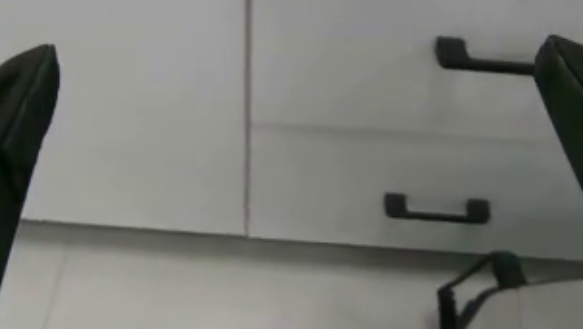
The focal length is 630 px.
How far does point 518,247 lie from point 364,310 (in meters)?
0.180

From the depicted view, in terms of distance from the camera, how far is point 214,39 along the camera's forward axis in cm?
46.3

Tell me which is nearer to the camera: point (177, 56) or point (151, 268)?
point (177, 56)

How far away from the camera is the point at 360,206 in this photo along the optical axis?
647mm

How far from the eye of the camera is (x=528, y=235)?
0.677 meters

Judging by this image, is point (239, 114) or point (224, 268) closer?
point (239, 114)

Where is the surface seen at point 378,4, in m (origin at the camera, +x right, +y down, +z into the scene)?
(0.059, -0.110, 0.429)

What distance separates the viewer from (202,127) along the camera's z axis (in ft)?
1.808

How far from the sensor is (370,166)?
0.586 meters

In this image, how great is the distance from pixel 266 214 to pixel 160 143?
0.150 m

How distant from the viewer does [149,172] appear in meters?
0.613

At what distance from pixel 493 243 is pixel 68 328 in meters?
0.471

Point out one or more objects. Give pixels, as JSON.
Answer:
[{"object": "dark cable", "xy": [460, 324]}]

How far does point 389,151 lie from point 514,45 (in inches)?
6.01

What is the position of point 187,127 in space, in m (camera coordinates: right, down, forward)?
(-0.092, -0.032, 0.552)

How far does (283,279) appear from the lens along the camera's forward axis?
2.430 feet

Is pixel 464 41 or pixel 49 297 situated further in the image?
pixel 49 297

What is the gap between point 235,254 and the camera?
0.754 meters
